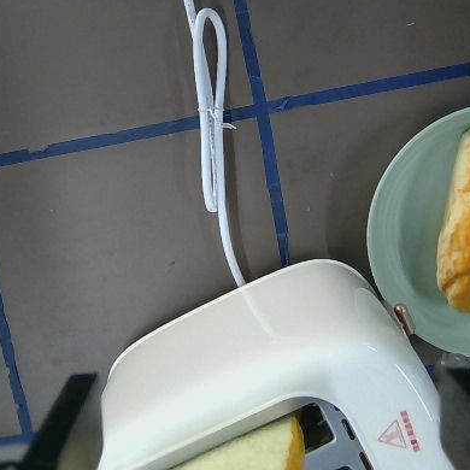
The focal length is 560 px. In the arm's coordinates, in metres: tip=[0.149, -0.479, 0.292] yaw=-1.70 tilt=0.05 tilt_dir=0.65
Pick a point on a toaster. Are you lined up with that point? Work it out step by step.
Toaster: pixel (259, 362)
Where the gripper would land: (255, 232)
Error right in the picture ≈ 0.001 m
Error up in the picture ≈ -0.053 m
Picture right, in the arm's axes = (cos(yaw), sin(yaw)) = (cos(-1.70), sin(-1.70)) = (-0.129, -0.992)
Picture up, in the arm's axes = (-sin(yaw), cos(yaw)) = (0.992, -0.129)
Move = error right × picture right + error up × picture up = 0.001 × (-0.129, -0.992) + (-0.053) × (0.992, -0.129) = (-0.053, 0.006) m
Goal = tip + move = (0.149, -0.479) + (-0.053, 0.006) = (0.096, -0.473) m
Distance to move = √((-0.053)² + 0.006²) = 0.053 m
Lined up (within 0.02 m)? 0.053 ≥ 0.02, so no
